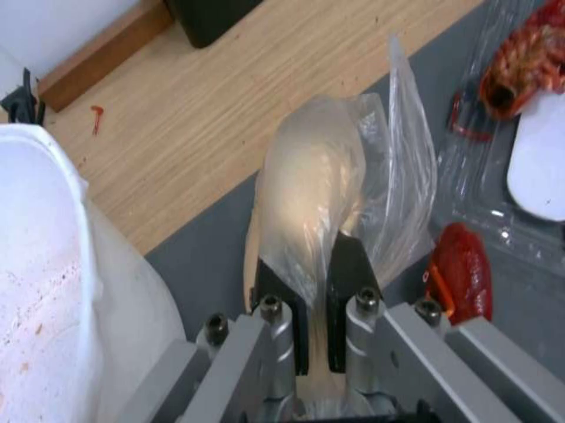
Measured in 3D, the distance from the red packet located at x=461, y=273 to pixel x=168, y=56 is 29.9 cm.
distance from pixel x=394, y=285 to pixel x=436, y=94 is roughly 10.4 cm
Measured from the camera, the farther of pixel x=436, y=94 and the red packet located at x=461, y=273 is pixel x=436, y=94.
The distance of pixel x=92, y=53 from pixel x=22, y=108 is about 8.9 cm.
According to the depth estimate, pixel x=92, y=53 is 29.9 cm from the camera.
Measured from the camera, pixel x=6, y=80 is 29.2 cm away.
